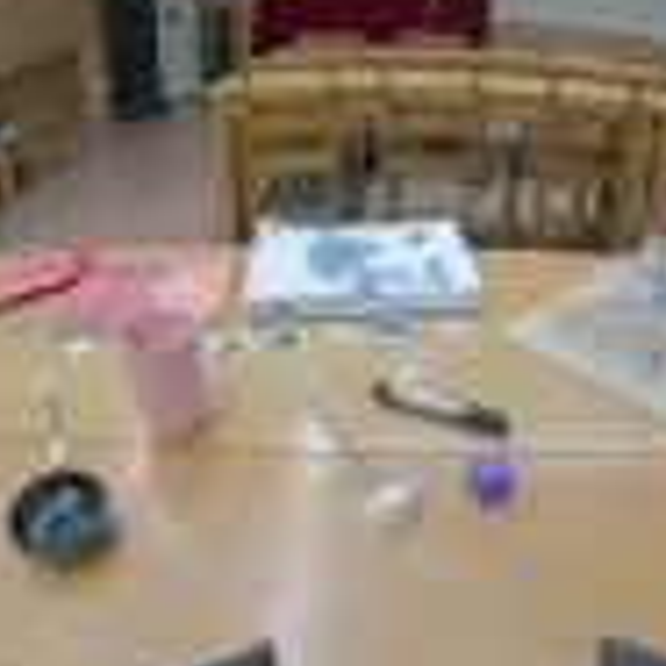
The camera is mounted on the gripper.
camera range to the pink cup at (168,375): 0.53 meters.
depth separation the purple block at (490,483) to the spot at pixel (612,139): 2.04 meters.
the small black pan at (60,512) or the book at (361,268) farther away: The book.
